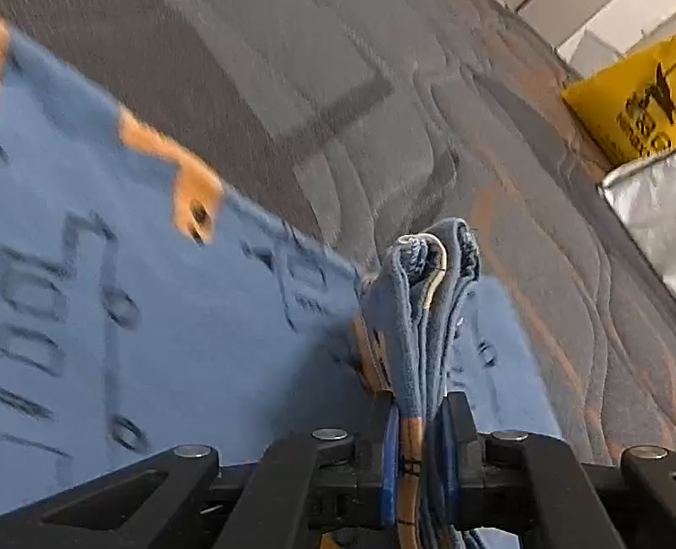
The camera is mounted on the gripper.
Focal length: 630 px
### Say which is nearer to the lens: point (199, 246) or point (655, 274). Use a full sentence.
Between point (655, 274) and point (199, 246), the nearer to the camera turns out to be point (199, 246).

### Let me know the depth of point (196, 204). Use a full sentence.
Point (196, 204) sits 220 millimeters from the camera.

### From the camera, how far is point (563, 538)? Use a full sentence.
The camera sees point (563, 538) at a depth of 67 millimeters.

